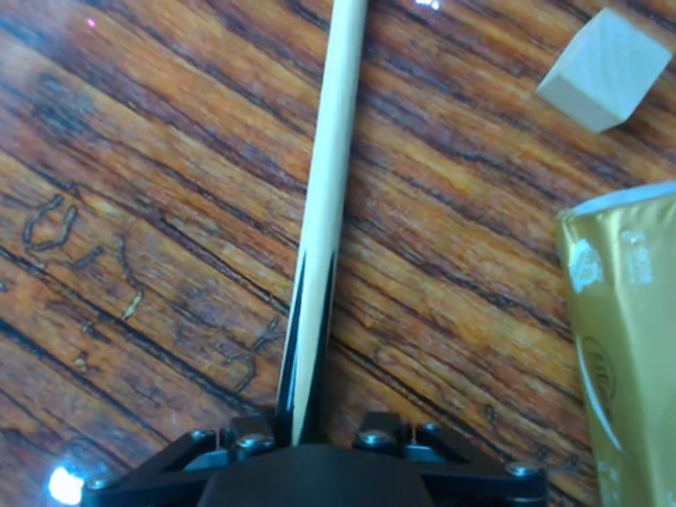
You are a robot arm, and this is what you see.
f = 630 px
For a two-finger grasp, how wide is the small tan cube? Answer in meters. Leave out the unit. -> 0.032
